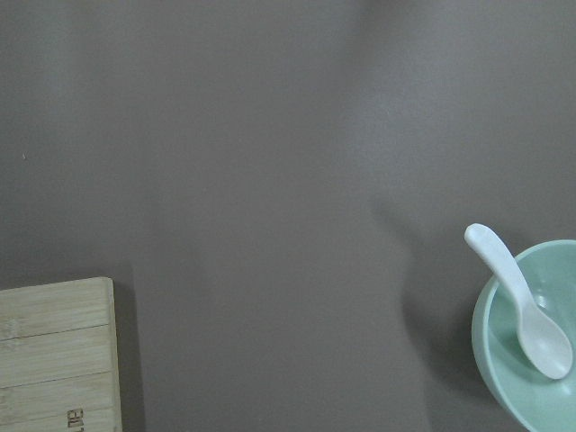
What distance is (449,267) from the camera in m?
0.329

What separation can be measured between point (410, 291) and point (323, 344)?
7.9 centimetres

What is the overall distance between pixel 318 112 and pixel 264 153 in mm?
59

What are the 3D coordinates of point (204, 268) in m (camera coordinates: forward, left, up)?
(0.314, 0.063, -0.038)

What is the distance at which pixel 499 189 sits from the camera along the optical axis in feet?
1.145

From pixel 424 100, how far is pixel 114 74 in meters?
0.263

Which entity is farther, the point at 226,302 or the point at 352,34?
the point at 352,34

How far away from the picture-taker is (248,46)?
0.363 metres

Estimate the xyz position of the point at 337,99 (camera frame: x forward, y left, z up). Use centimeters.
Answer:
(35.8, -4.2, 10.2)

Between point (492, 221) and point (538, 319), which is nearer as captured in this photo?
point (538, 319)

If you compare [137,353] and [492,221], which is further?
[492,221]

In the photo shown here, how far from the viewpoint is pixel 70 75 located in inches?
13.54

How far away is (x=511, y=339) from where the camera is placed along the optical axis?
309 mm

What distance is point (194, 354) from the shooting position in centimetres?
29.9

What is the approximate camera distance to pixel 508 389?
0.964 ft

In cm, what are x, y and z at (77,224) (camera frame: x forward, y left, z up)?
(31.5, 15.8, -0.5)

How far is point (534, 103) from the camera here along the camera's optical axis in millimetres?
372

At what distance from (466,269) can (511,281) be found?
63 mm

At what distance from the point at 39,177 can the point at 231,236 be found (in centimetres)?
15.5

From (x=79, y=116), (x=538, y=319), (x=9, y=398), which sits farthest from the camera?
(x=79, y=116)

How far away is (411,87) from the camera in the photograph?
36.6 centimetres

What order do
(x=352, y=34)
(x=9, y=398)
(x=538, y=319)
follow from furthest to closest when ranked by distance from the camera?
(x=352, y=34), (x=538, y=319), (x=9, y=398)

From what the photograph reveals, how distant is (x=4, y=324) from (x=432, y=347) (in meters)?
0.300
